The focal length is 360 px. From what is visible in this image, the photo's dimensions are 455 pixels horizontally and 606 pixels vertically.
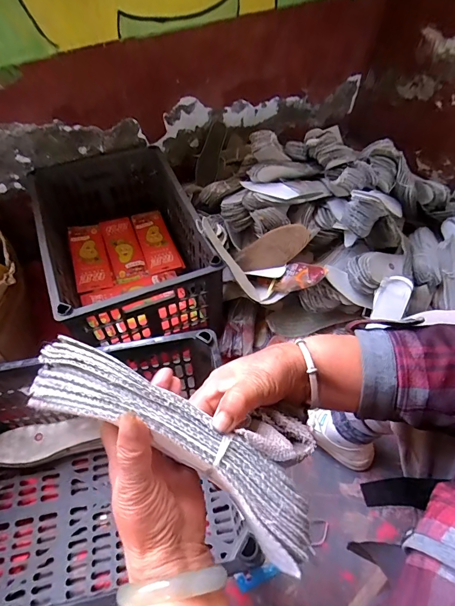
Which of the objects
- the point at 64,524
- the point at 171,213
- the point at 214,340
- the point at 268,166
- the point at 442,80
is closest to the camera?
the point at 214,340

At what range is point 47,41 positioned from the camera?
2.541ft

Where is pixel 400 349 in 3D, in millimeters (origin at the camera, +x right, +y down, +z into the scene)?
(152, 41, 318)

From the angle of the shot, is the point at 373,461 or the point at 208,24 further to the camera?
the point at 208,24

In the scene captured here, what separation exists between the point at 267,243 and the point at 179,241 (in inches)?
12.20

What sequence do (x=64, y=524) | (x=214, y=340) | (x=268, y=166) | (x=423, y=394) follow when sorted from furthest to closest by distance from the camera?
1. (x=268, y=166)
2. (x=64, y=524)
3. (x=214, y=340)
4. (x=423, y=394)

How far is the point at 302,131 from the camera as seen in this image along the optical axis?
1433mm

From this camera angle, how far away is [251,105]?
1.198 metres

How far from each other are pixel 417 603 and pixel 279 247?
27.20 inches

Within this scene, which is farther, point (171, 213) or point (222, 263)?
point (171, 213)

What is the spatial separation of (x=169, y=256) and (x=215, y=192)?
0.737ft

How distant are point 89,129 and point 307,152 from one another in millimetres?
569

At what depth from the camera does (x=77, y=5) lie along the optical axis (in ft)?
2.495

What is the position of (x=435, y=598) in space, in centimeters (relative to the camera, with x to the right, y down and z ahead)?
(11.9, 16.9, 20.6)

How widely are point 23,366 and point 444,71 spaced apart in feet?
4.666

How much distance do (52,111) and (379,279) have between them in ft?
2.807

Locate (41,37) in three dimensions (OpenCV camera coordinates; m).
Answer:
(-0.393, -0.563, 0.765)

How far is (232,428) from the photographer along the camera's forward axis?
10.43 inches

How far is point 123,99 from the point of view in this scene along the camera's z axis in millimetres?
953

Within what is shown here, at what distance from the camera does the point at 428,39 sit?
1178 mm

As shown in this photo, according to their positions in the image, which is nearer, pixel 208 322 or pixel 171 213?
pixel 208 322

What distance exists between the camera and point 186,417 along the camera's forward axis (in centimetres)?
26.3

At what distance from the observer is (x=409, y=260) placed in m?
0.797
